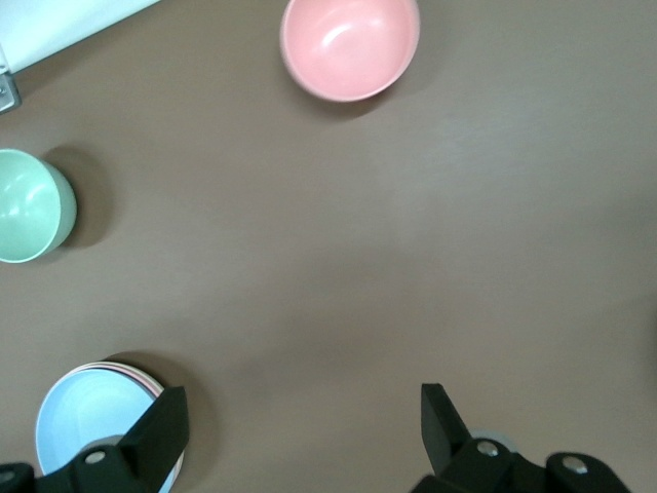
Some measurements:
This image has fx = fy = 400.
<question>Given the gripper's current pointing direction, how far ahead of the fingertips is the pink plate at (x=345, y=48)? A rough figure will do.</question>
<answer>0.30 m</answer>
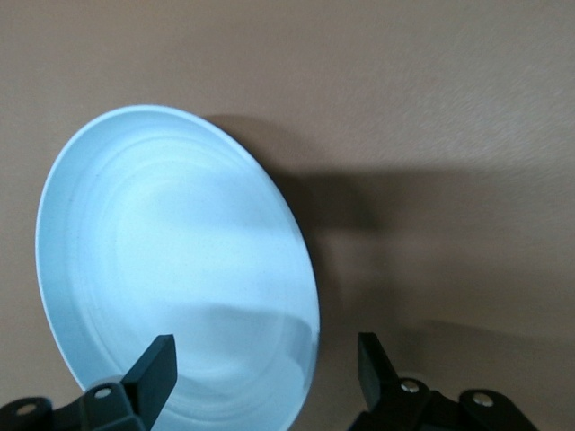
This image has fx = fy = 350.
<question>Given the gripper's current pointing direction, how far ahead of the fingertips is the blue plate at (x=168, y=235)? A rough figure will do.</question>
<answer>0.05 m</answer>
